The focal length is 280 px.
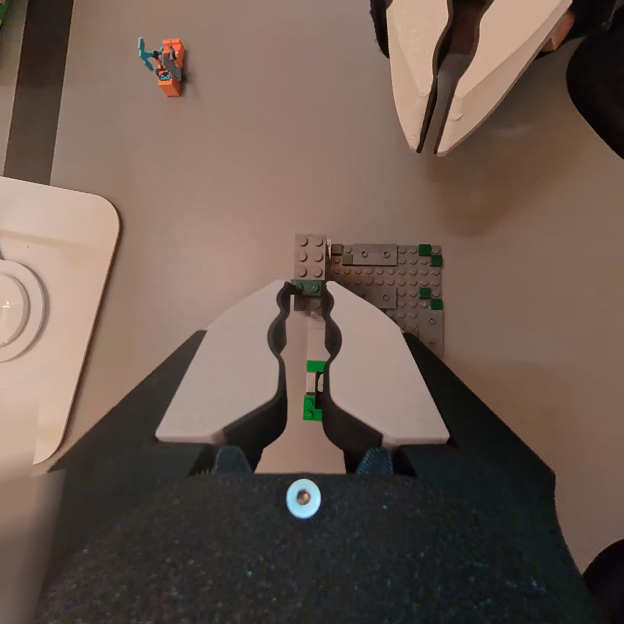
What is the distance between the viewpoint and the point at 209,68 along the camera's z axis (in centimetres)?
23.5

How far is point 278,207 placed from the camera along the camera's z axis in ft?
0.735

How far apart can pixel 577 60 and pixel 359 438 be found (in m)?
0.308

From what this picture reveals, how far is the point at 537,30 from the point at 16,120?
0.389 meters

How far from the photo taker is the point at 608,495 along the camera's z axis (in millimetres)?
194

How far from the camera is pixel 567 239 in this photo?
0.668 ft

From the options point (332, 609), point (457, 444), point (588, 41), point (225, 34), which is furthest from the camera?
point (225, 34)

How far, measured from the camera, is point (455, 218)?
21.1 centimetres

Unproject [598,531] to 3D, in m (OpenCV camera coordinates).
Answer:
(0.190, 0.145, 0.194)

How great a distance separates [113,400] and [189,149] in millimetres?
217

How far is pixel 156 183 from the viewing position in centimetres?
23.4

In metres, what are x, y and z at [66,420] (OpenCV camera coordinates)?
(-0.197, 0.086, 0.226)

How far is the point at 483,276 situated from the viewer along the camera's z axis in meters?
0.208

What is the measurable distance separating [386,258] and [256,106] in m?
0.169

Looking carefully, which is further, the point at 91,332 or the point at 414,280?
the point at 91,332

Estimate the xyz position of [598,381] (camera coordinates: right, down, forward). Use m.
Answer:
(0.197, 0.047, 0.198)

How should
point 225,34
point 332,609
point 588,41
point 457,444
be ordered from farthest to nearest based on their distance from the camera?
point 225,34, point 588,41, point 457,444, point 332,609

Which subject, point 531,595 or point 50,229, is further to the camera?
point 50,229

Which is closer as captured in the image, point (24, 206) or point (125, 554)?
point (125, 554)

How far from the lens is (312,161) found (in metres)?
0.223

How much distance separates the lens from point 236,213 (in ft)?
0.745

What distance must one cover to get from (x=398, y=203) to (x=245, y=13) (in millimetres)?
214

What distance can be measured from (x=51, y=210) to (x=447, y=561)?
0.336 m
